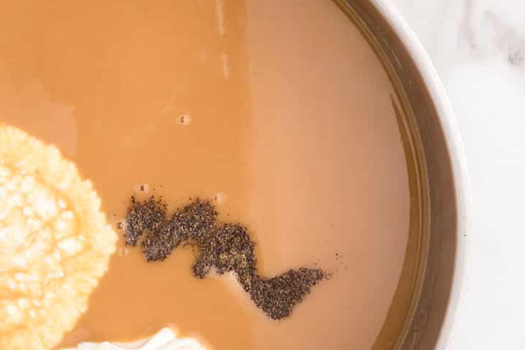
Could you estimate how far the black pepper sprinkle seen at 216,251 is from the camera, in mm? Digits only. 672
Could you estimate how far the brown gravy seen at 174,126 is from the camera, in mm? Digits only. 676
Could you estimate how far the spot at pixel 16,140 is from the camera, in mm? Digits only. 677
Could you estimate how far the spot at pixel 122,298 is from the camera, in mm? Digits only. 674
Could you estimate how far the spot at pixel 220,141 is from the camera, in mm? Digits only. 677
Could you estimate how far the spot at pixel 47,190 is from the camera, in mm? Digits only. 676
